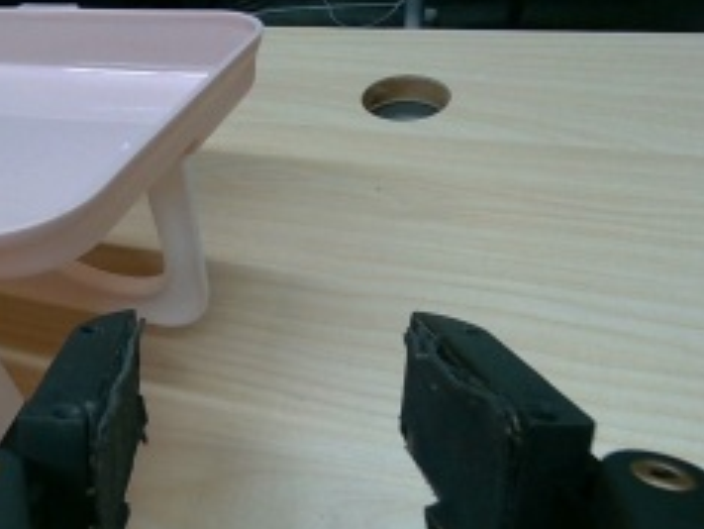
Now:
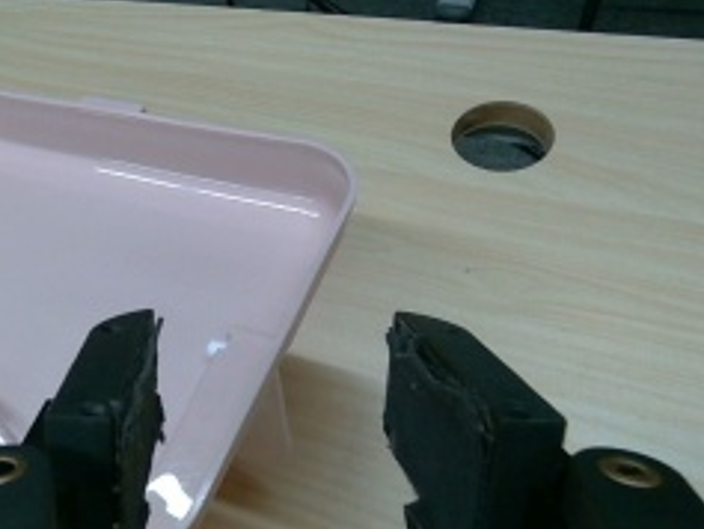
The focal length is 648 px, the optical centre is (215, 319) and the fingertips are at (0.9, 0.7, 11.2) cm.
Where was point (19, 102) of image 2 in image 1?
out of view
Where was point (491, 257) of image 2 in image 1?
[399, 178]
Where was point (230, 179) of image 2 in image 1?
[150, 61]
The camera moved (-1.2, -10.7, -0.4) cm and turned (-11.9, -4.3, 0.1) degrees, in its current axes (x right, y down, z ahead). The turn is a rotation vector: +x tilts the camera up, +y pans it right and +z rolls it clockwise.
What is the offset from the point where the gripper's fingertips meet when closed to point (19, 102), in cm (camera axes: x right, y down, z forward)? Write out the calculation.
Match in image 1: out of view, so can't triangulate
Estimated depth ≈ 27.2 cm
Right of the camera = (x - centre x) × depth / focal length = (19 - 215) × 27.2 / 648 = -8.2 cm
Down from the camera = (y - centre y) × depth / focal length = (102 - 319) × 27.2 / 648 = -9.1 cm
Offset = (right, down, depth) - fingertips = (-8.2, -9.1, 27.2) - (0.9, 0.7, 11.2) = (-9.1, -9.8, 16.0) cm
Would closing now pinch that exact spot? no
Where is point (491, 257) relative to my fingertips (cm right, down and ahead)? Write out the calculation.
Match in image 1: (399, 178)
Lens distortion: small
Corrected for the turn = (399, 178) rotated by (11.9, 4.3, -0.1) degrees = (468, 22)
Disparity in y = 22 - 257 = -235 px
Pixels from centre = 22 - 319 = -297 px
Depth = (focal length × move down - pixels from centre × move ahead) / disparity = (648 × (-10.7) - (-297) × (-0.4)) / (-235) = (-6933.6 - 118.8) / (-235) = -7052.4 / (-235) = 30.0 cm
Right of the camera = (x - centre x) × depth / focal length = (491 - 215) × 30.0 / 648 = 12.8 cm
Down from the camera = (y - centre y) × depth / focal length = (257 - 319) × 30.0 / 648 = -2.9 cm
Offset = (right, down, depth) - fingertips = (12.8, -2.9, 30.0) - (0.9, 0.7, 11.2) = (11.9, -3.6, 18.8) cm
Would closing now pinch that exact spot? no
